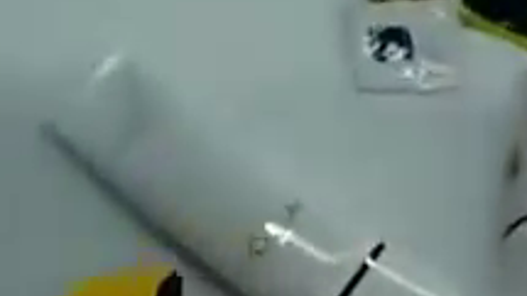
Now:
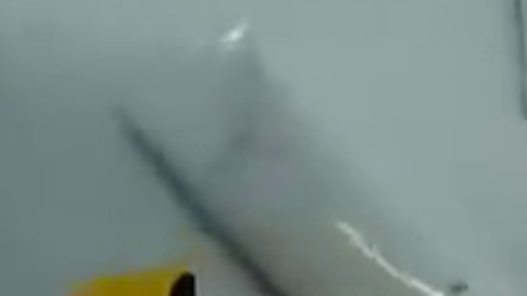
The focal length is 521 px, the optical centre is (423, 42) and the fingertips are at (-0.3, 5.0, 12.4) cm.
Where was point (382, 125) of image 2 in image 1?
[239, 111]
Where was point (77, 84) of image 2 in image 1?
[6, 107]
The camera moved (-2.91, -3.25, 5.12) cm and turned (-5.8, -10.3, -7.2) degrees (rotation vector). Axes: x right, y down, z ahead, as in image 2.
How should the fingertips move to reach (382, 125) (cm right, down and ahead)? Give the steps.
In image 1: (239, 111)
Lens distortion: small
Corrected for the turn = (239, 111) rotated by (5.8, 10.3, 7.2) degrees = (336, 39)
Shift in y = 39 − 125 = -86 px
Pixels from centre = 39 − 42 = -3 px
Depth = (focal length × move down − pixels from centre × move ahead) / shift = (521 × (-3.25) − (-3) × 5.12) / (-86) = (-1693.25 − (-15.36)) / (-86) = -1677.89 / (-86) = 19.5 cm
Right of the camera = (x − centre x) × depth / focal length = (382 − 423) × 19.5 / 521 = -1.5 cm
Down from the camera = (y − centre y) × depth / focal length = (125 − 42) × 19.5 / 521 = 3.1 cm
Offset = (right, down, depth) − fingertips = (-1.5, 3.1, 19.5) − (-0.3, 5.0, 12.4) = (-1.2, -1.9, 7.1) cm
If I closed now, would that point be between the fingertips? no
